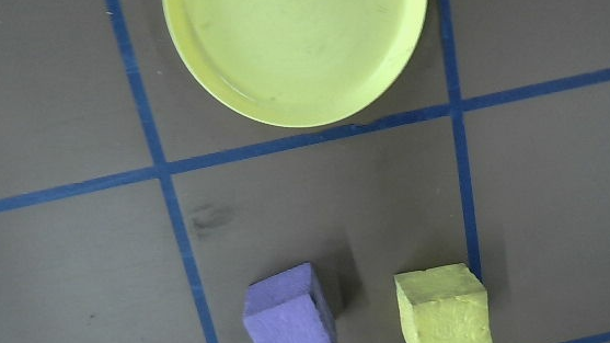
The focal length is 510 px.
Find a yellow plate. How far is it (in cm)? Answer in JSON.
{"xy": [295, 29], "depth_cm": 38.7}
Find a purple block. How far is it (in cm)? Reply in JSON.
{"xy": [292, 322], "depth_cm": 39.5}
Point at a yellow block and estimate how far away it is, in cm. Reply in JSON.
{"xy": [445, 317], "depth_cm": 39.1}
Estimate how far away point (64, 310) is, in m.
0.440
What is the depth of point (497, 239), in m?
0.447
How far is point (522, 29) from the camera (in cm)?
40.0
